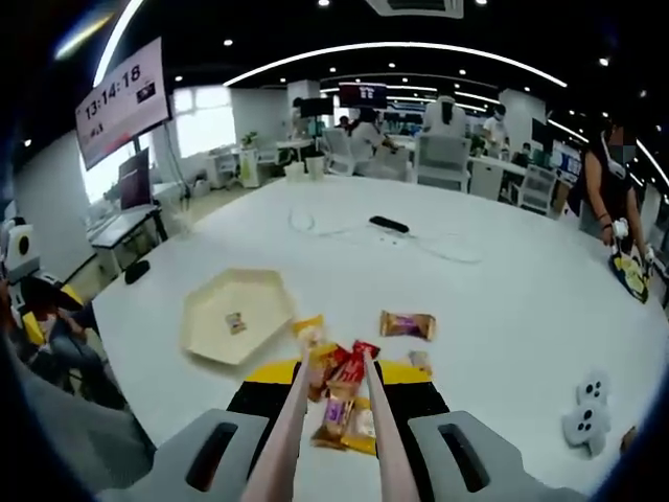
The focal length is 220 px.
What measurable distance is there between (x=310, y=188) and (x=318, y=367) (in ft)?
2.654

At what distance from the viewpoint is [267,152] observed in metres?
3.390

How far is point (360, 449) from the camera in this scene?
16.8cm

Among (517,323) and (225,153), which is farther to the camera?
(225,153)

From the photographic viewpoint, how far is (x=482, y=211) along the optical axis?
69.7cm

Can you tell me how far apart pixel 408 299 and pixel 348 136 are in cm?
201.8

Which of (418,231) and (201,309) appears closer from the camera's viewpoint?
(201,309)

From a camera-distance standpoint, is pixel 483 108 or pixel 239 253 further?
pixel 483 108

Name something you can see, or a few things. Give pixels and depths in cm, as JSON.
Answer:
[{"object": "cream hexagonal plastic tray", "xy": [204, 335], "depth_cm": 30.1}]

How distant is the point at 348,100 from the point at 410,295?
275.6cm

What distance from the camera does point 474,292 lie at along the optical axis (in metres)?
0.364

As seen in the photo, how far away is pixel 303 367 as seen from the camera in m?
0.090

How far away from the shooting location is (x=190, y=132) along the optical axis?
337.5 cm

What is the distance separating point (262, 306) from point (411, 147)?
268.9cm

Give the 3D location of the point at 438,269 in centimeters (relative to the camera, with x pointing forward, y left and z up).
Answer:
(42.7, -20.9, -2.0)

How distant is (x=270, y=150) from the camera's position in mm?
3372

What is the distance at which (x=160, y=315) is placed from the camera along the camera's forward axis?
0.335 metres

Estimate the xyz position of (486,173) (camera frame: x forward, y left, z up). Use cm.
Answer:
(200.1, -172.2, 100.3)
